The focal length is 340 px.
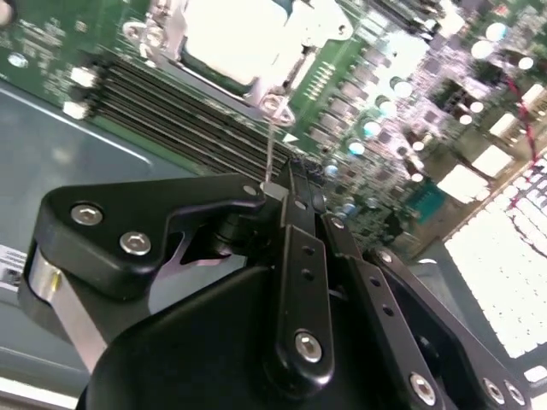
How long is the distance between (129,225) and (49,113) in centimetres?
16.7

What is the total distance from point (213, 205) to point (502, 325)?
0.474ft

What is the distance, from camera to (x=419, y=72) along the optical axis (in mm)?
184

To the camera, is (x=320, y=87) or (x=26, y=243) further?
(x=320, y=87)

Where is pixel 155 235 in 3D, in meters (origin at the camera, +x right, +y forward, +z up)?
(-0.026, 0.076, -0.007)

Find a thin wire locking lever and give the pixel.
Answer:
[269,145]

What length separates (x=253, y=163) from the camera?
0.218 m

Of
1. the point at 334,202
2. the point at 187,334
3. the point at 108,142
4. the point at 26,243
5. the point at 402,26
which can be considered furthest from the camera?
the point at 334,202

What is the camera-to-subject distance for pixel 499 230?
176 mm

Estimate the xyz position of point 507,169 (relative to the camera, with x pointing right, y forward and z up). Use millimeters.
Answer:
(129, 184, 18)

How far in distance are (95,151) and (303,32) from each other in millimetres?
133

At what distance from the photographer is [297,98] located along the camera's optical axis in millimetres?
195

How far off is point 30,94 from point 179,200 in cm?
17.2

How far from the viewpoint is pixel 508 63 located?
17.8 centimetres

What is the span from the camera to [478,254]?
7.08 inches

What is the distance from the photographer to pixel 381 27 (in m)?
0.172

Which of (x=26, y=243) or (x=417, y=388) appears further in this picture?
(x=26, y=243)

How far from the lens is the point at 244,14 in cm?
16.4

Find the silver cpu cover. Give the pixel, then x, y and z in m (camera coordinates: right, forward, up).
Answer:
[158, 20], at (-0.057, 0.169, 0.092)
